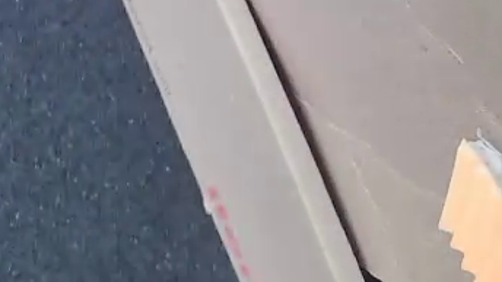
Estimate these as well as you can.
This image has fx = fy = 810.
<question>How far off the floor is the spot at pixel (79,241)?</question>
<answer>0.000 metres</answer>
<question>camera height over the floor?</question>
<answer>0.240 metres</answer>
